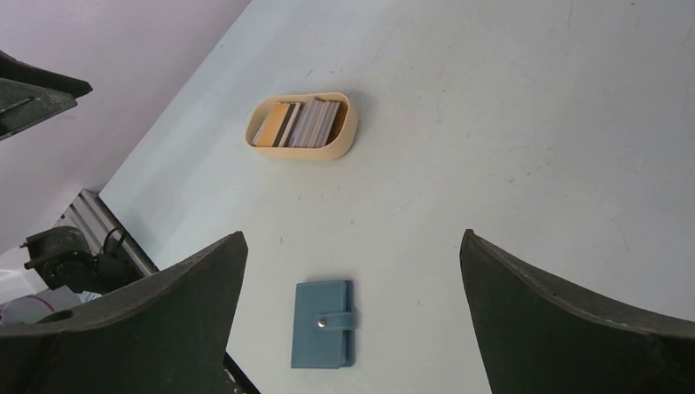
Depth reading at the point at (477,193)?
0.471 m
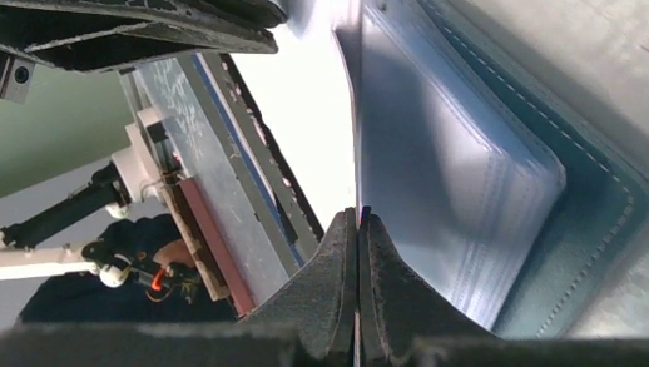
Depth reading at the point at (513,39)?
0.106 m
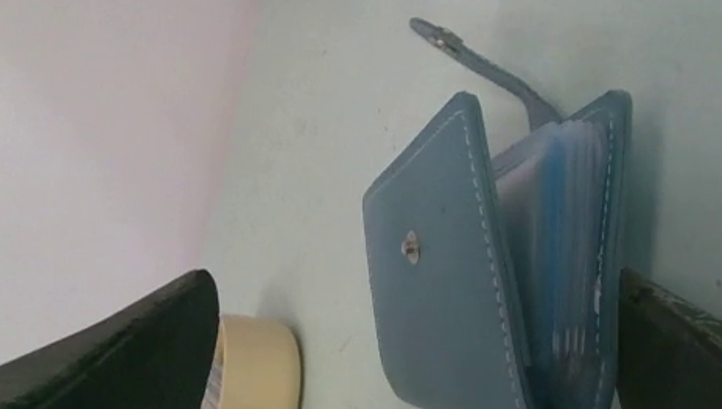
Depth reading at the point at (33,72)?
0.627 m
